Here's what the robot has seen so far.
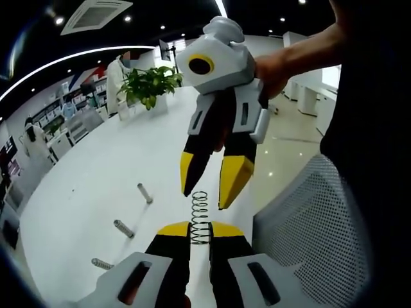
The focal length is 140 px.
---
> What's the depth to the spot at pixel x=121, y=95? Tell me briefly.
Somewhere near 112.3 cm.
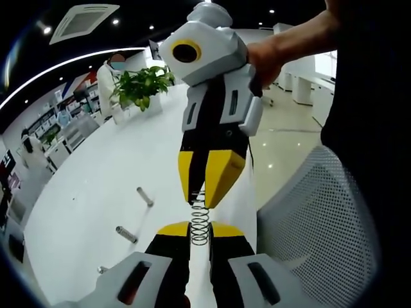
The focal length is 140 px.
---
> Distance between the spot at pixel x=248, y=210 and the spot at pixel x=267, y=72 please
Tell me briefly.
About 23.5 cm apart.
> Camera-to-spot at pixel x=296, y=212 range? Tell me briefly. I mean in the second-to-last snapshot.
Close to 14.9 cm.
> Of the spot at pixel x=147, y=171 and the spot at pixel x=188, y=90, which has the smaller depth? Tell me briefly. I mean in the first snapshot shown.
Should be the spot at pixel x=147, y=171.
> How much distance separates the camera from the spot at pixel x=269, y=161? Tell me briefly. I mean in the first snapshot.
156.7 cm, roughly.
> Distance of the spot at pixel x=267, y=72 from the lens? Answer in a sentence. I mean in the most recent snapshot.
Its depth is about 13.3 cm.
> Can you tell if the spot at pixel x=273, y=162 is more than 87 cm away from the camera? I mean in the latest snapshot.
Yes.
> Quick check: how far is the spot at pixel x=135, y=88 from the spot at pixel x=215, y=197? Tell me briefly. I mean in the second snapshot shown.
approx 75.6 cm
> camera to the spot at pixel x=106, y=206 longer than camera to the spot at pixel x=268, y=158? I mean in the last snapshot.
No.
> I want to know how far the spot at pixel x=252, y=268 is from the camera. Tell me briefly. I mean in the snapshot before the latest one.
Around 4.9 cm.
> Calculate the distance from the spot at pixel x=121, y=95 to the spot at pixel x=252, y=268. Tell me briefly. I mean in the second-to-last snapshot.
About 155.8 cm, straight-line.
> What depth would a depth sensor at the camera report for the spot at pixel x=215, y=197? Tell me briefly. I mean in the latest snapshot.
About 9.9 cm.
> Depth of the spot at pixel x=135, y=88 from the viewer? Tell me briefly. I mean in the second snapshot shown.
About 60.3 cm from the camera.
